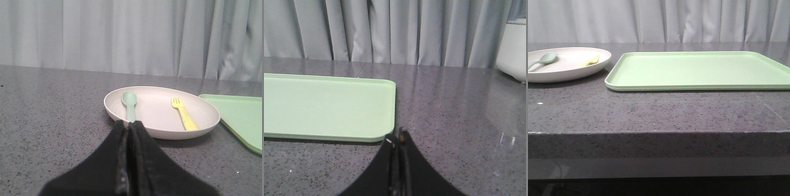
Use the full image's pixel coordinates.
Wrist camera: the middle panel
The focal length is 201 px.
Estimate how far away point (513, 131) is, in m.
0.33
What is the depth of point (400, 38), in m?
0.71
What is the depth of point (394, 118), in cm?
35.7
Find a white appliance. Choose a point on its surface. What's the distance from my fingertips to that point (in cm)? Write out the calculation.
Where the fingertips would meet: pixel (398, 148), depth ≈ 11.7 cm
White appliance: pixel (513, 47), depth ≈ 56.4 cm
Ahead = object depth − fingertip depth = 56.4 − 11.7 = 44.7 cm
Right of the fingertips ≈ 33.0 cm
Down from the fingertips ≈ -16.0 cm
Straight-line distance = √(ahead² + right² + down²) = √(44.7² + 33.0² + (-16.0)²) = 57.8 cm
